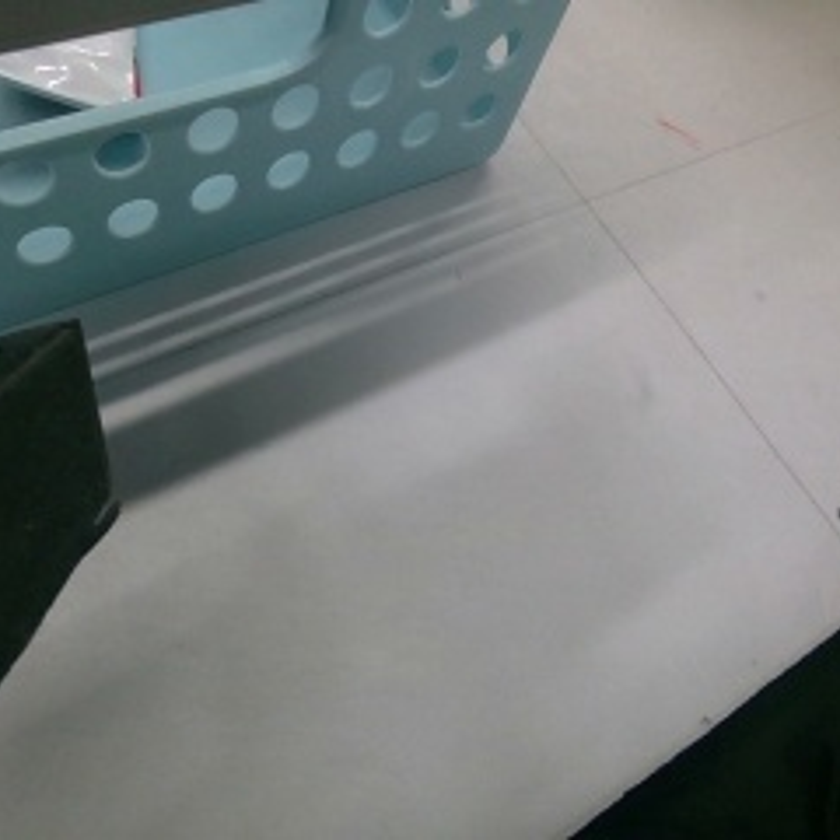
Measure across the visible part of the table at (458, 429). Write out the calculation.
True size ≈ 12.3 cm
Edges: (332, 232), (668, 756)
Size in the image = sqrt((668 - 332)^2 + (756 - 232)^2) = 622 px
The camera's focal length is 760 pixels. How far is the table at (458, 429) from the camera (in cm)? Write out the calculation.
Depth = focal length * true size / size in the image = 760 * 12.3 / 622 = 15.0 cm
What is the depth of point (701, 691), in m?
0.139
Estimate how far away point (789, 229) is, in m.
0.197
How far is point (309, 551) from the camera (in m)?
0.136
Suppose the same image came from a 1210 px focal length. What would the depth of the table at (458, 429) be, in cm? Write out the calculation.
Depth = focal length * true size / size in the image = 1210 * 12.3 / 622 = 23.9 cm
